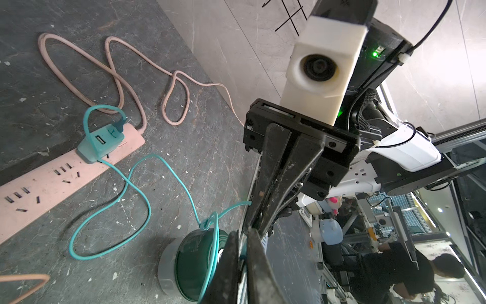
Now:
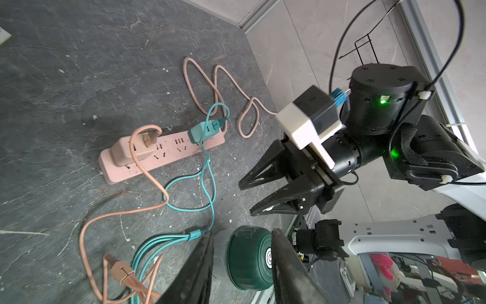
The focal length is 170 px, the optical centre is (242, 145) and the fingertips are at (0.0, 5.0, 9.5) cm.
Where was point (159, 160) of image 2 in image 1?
[29, 212]
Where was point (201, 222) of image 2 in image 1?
[139, 249]
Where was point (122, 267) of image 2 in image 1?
out of view
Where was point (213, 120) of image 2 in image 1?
[109, 126]
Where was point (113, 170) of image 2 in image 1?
out of view
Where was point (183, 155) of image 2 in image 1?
[79, 184]
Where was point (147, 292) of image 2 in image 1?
out of view
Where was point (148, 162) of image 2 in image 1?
[8, 224]
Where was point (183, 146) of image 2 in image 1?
[74, 173]
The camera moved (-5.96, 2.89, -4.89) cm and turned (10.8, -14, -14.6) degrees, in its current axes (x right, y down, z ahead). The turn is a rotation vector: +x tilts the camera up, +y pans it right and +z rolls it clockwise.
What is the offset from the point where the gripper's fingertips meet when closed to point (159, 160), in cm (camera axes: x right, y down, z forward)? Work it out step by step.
In image 1: (29, 212)
Lens distortion: small
With the camera's turn undone = (29, 212) rotated by (-10.8, 14, 14.6) degrees = (93, 188)
Disparity in x = 93 - 159 = -66 px
Pixels from centre = 93 - 242 = -149 px
Depth = (focal length * move right - pixels from centre * move ahead) / disparity = (170 * (-5.96) - (-149) * (-4.89)) / (-66) = (-1013.2 - 728.61) / (-66) = -1741.81 / (-66) = 26.4 cm
Right of the camera = (x - centre x) * depth / focal length = (159 - 242) * 26.4 / 170 = -12.9 cm
Down from the camera = (y - centre y) * depth / focal length = (160 - 145) * 26.4 / 170 = 2.3 cm
From the fingertips = (right, down, depth) - fingertips = (-12.9, 2.3, 26.4) - (0.0, 5.0, 9.5) = (-12.9, -2.7, 16.9) cm
If I closed now, would that point be between the fingertips? no
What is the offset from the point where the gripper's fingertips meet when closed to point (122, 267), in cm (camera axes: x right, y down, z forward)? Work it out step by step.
In image 1: out of view, so can't triangulate
Depth ≈ 19.0 cm
Right of the camera ≈ -13.5 cm
Down from the camera ≈ 12.8 cm
From the fingertips = (right, down, depth) - fingertips = (-13.5, 12.8, 19.0) - (0.0, 5.0, 9.5) = (-13.5, 7.8, 9.5) cm
If I closed now, would that point be between the fingertips? no
